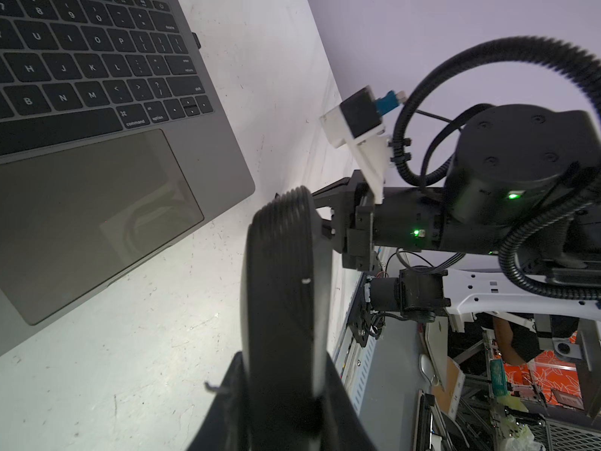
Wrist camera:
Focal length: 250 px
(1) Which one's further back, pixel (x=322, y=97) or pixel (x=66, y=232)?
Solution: Pixel (x=322, y=97) lies farther out.
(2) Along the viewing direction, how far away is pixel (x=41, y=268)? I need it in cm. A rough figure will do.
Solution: Depth: 14 centimetres.
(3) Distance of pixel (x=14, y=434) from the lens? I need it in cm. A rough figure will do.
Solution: Close to 13 centimetres.
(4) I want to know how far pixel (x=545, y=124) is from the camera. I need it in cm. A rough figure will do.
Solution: It's roughly 17 centimetres from the lens.
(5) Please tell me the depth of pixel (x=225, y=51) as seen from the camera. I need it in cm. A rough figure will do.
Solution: Approximately 31 centimetres.
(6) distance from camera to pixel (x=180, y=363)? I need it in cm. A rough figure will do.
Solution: Roughly 21 centimetres.
